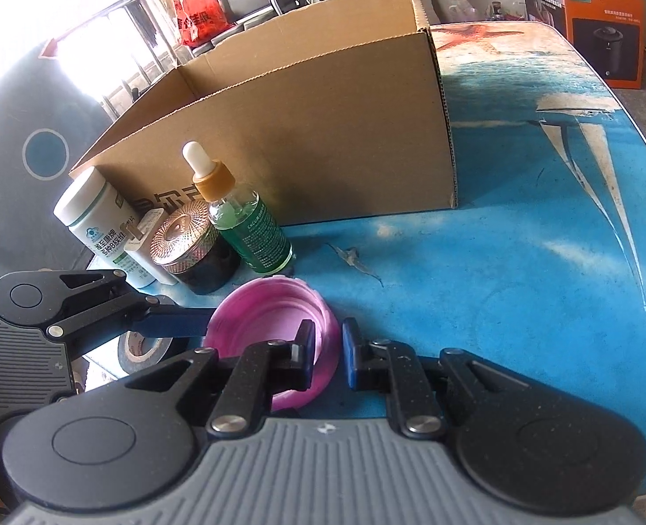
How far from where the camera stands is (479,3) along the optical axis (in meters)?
1.226

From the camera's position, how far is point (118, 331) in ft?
0.453

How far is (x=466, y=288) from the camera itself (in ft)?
0.532

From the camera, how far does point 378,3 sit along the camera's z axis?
0.836 feet

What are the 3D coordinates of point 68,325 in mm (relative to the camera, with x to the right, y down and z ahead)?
(-112, 29, 112)

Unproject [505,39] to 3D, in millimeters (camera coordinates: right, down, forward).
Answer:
(248, -301, 323)

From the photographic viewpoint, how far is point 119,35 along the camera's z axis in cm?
118.2

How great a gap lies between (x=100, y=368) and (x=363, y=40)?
0.412m

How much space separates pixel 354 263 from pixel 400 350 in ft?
0.349

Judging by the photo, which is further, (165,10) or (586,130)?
(165,10)

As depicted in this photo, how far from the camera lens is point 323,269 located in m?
0.205

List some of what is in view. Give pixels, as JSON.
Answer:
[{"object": "tape roll", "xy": [141, 346]}]

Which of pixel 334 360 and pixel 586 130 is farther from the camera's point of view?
pixel 586 130

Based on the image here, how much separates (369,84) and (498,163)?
0.122m

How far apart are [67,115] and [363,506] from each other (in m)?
1.590

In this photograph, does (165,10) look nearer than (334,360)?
No

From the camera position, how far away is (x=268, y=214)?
200mm

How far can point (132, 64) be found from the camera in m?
1.313
